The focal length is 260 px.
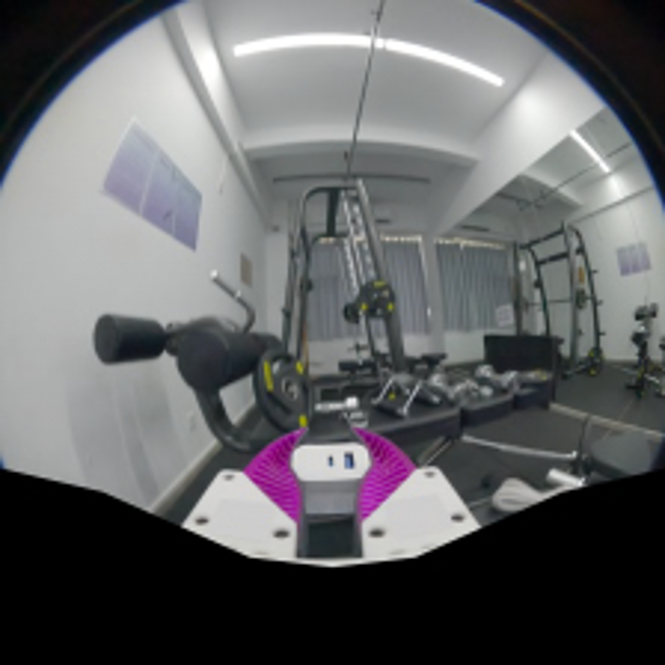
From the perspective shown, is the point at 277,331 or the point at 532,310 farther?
the point at 532,310

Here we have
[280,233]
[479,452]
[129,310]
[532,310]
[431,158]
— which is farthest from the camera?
[532,310]

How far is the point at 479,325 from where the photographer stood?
4.64m

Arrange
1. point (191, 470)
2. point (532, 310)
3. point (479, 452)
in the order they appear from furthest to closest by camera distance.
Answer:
1. point (532, 310)
2. point (479, 452)
3. point (191, 470)

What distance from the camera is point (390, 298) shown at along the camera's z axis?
2.02m

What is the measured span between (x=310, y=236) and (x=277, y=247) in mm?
549

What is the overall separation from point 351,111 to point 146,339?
9.232ft

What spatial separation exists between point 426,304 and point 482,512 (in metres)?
4.63

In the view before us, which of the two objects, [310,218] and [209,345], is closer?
[209,345]

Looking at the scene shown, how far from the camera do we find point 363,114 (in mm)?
2043

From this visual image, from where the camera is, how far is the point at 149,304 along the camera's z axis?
104.7 cm

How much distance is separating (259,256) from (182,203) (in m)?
2.17

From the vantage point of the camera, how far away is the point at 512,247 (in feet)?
14.42

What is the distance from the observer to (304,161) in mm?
2909

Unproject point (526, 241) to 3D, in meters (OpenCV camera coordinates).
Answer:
(4.234, -1.956, 4.200)

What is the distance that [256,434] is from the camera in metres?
0.70

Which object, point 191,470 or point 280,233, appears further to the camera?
point 280,233

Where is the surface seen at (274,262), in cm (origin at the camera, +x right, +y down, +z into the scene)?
(-90.0, -106.4, 385.6)

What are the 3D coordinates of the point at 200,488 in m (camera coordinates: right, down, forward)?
(-0.772, 0.914, 1.154)

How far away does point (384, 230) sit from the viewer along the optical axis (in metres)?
4.22

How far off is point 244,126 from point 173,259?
6.470 feet

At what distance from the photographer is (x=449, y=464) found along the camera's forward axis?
4.505ft

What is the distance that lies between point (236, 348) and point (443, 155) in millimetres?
3231
